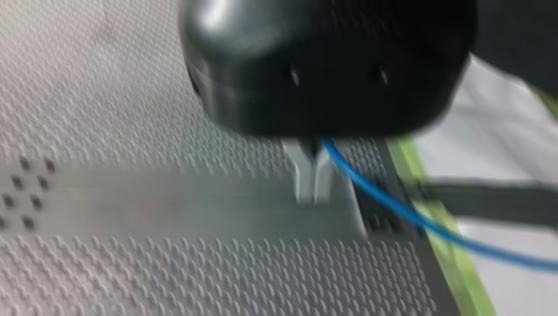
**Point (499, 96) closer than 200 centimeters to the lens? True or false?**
true

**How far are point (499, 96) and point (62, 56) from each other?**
approximately 86.9 centimeters

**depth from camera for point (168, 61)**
approximately 72.7 centimeters

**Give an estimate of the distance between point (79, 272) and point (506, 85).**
approximately 92.3 centimeters

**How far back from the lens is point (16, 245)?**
approximately 44.6 centimeters

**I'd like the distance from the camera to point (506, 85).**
approximately 91.6 centimeters

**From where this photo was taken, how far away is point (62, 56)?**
approximately 68.2 centimeters

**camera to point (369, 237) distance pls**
approximately 54.3 centimeters

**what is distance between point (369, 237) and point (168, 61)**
approximately 47.3 centimeters

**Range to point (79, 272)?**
approximately 44.0 centimeters

